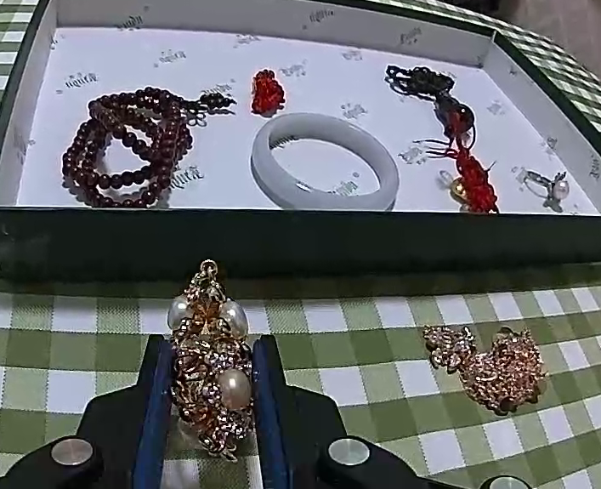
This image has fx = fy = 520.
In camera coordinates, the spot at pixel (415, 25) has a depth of 36 centimeters.
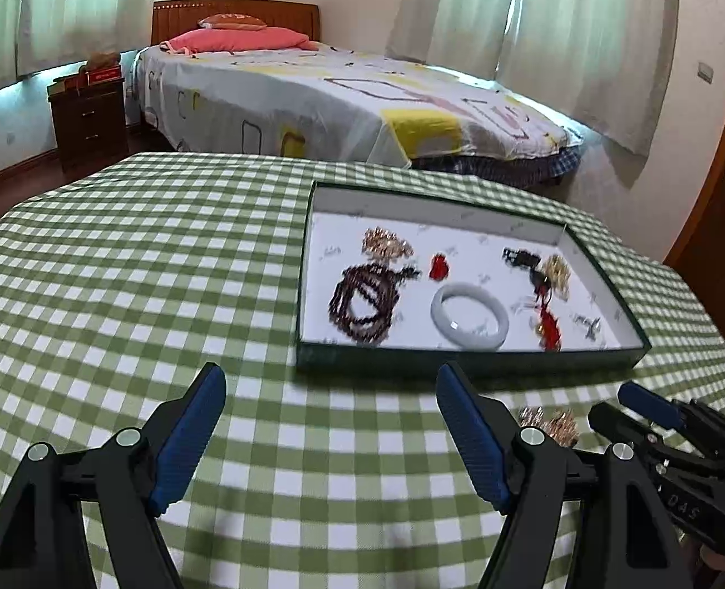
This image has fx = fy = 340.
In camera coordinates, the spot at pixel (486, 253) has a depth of 36 centimeters.
